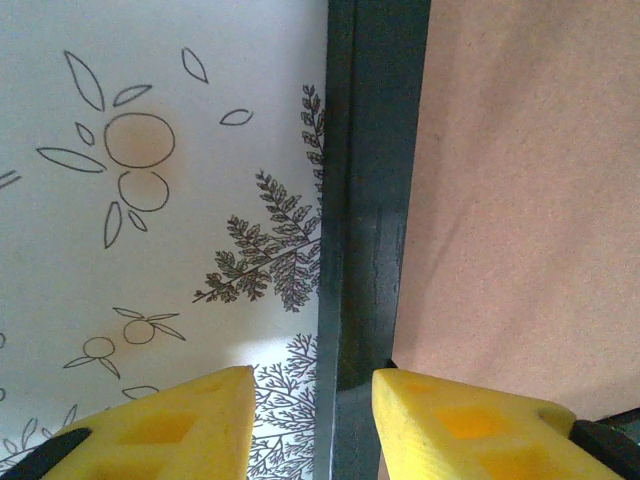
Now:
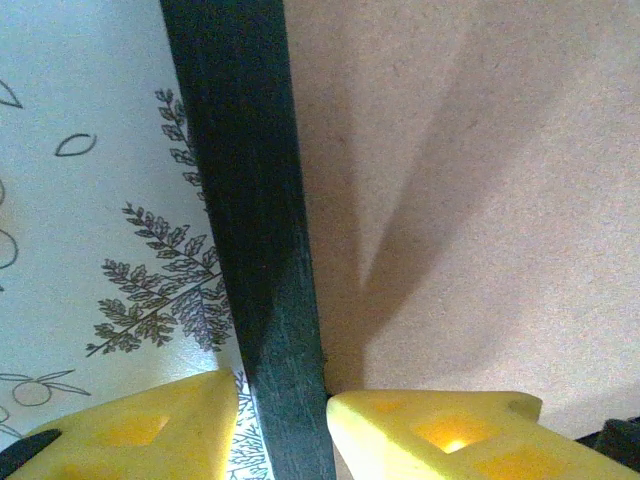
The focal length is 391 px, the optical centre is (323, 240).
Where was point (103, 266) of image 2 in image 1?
[228, 221]
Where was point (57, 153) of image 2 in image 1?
[221, 122]
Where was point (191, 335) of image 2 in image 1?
[279, 294]
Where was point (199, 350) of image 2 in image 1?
[282, 309]
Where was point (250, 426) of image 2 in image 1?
[305, 390]
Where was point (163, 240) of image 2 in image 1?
[279, 205]
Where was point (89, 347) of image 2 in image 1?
[197, 293]
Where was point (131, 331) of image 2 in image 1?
[234, 283]
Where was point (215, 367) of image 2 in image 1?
[291, 327]
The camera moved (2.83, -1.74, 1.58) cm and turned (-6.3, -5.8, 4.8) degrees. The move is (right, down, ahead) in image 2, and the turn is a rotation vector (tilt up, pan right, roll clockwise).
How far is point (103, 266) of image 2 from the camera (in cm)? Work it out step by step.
Match in image 1: (228, 221)
Lens distortion: small
Without the rotation = (228, 221) rotated by (6.3, 5.8, -4.8) degrees = (265, 185)
Shift in x = 265 - 103 = 162 px
Pixels from centre = 265 - 323 = -58 px
Depth = (focal length * move right - pixels from centre * move ahead) / shift = (391 * 2.83 - (-58) * 1.58) / 162 = (1106.53 - (-91.64)) / 162 = 1198.17 / 162 = 7.4 cm
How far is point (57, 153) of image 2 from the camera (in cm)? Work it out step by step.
Match in image 1: (221, 122)
Lens distortion: small
Without the rotation = (221, 122) rotated by (6.3, 5.8, -4.8) degrees = (248, 84)
Shift in x = 248 - 57 = 191 px
Pixels from centre = 248 - 323 = -75 px
Depth = (focal length * move right - pixels from centre * move ahead) / shift = (391 * 2.83 - (-75) * 1.58) / 191 = (1106.53 - (-118.5)) / 191 = 1225.03 / 191 = 6.4 cm
